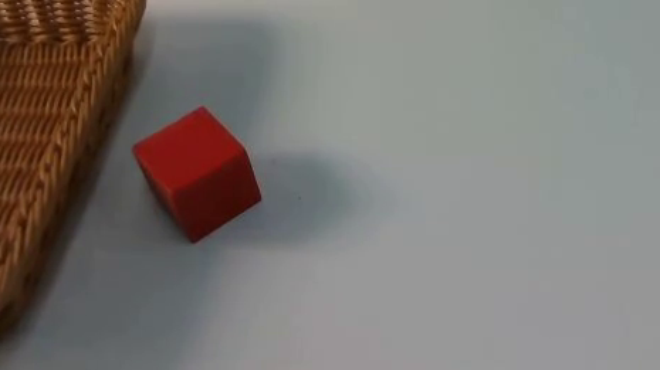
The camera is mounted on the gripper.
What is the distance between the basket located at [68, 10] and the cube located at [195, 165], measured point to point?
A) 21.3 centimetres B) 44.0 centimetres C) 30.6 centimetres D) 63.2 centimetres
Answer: A
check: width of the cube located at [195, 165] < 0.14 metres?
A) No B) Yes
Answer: B
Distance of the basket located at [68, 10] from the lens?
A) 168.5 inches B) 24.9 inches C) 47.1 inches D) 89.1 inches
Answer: B
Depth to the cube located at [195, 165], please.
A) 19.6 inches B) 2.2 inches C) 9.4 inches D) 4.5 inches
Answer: A
